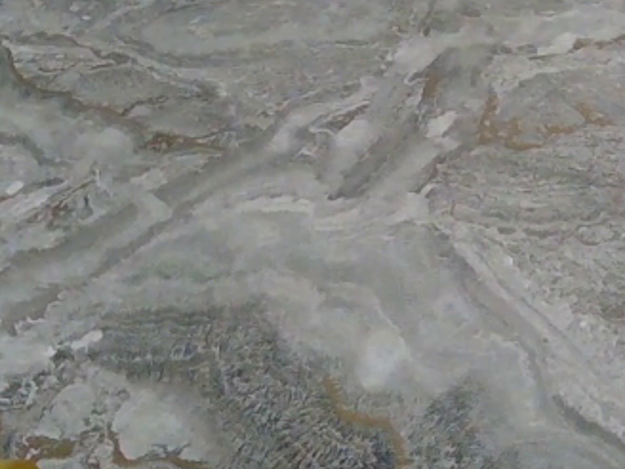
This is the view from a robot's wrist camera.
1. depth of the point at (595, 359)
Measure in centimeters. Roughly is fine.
about 16 cm
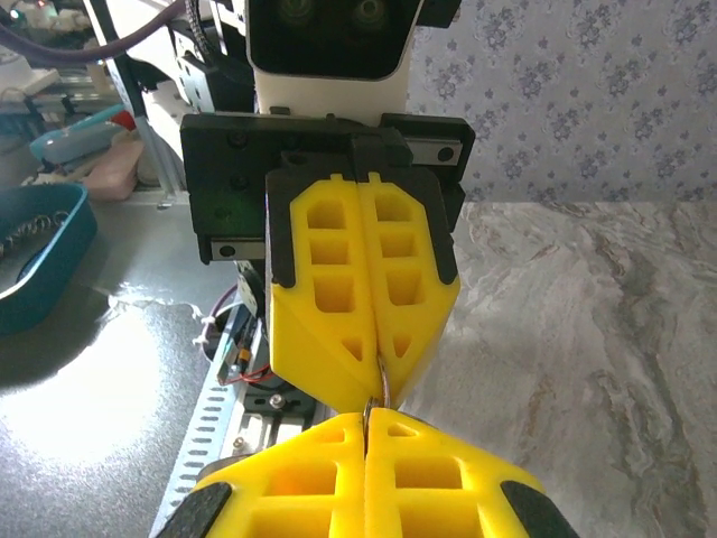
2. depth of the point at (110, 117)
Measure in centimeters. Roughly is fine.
about 85 cm
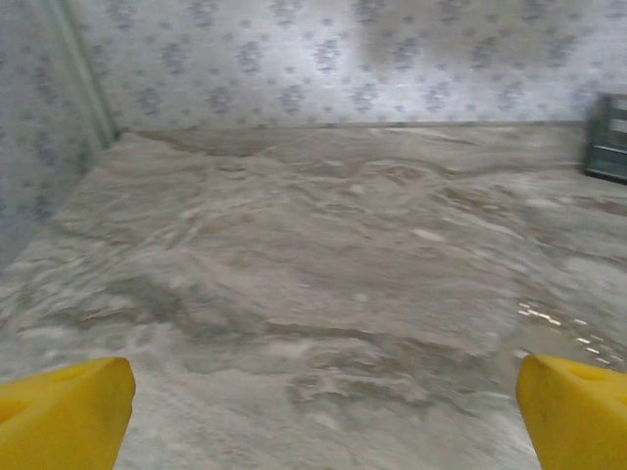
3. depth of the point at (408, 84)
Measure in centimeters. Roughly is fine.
about 59 cm
